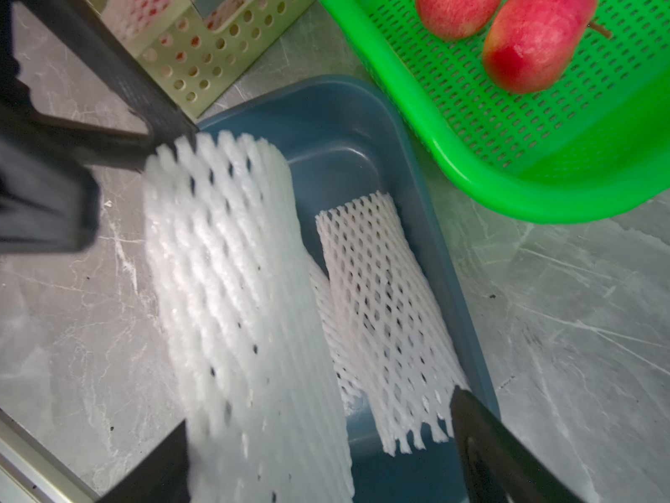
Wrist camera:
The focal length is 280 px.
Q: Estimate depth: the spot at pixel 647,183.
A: 0.115 m
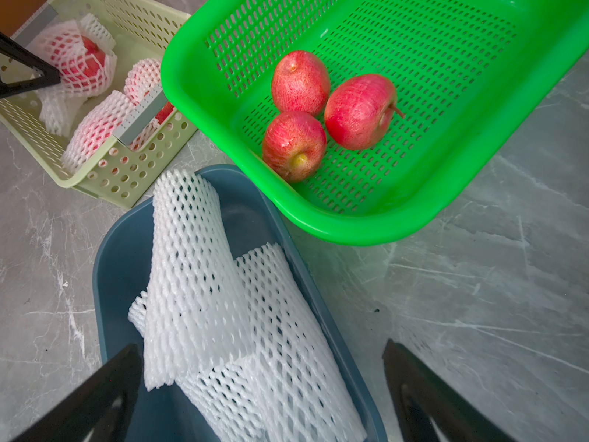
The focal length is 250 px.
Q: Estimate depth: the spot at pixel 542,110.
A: 0.265 m
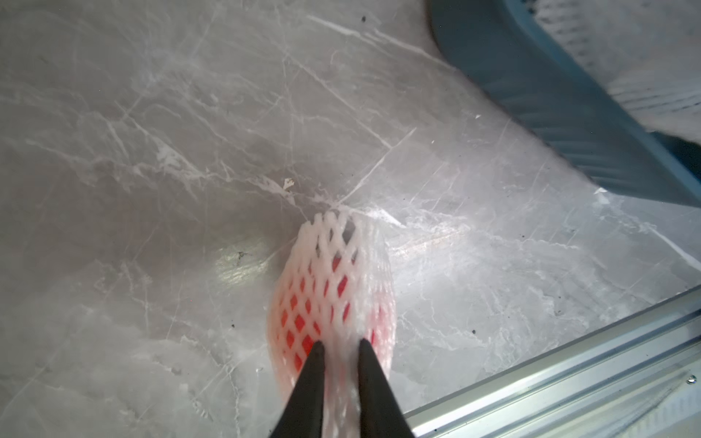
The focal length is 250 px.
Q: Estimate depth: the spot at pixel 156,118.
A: 0.137 m
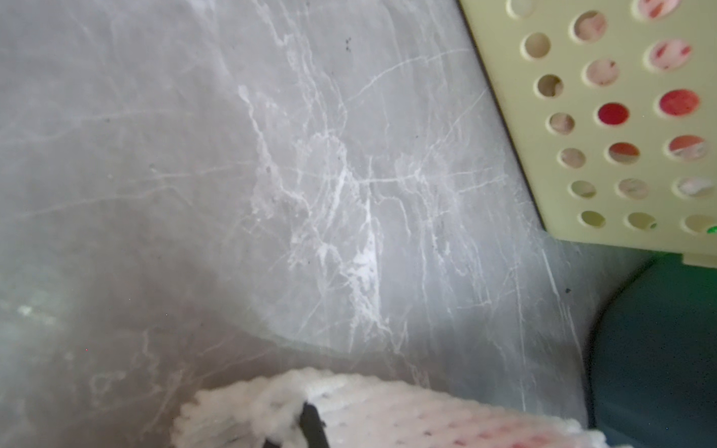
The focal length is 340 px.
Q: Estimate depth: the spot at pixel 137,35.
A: 0.076 m
